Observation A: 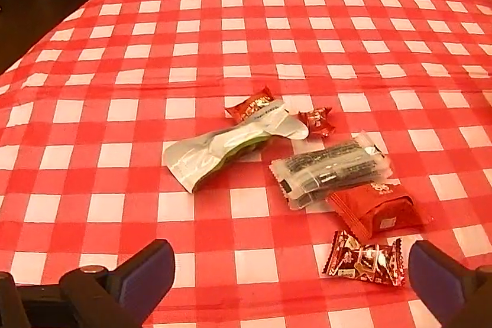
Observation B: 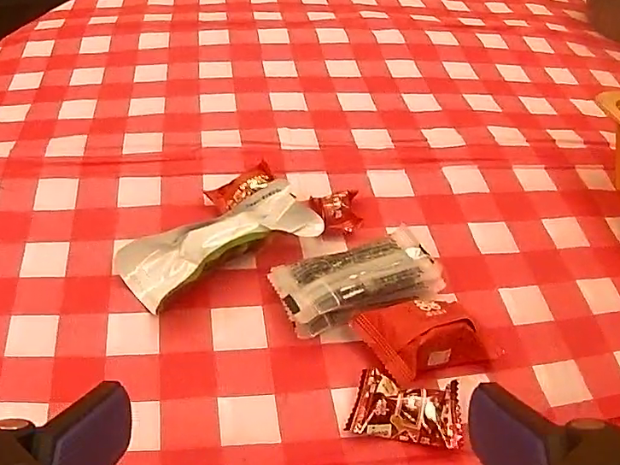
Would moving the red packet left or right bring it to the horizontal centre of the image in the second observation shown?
Left
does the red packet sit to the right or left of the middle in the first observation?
Right
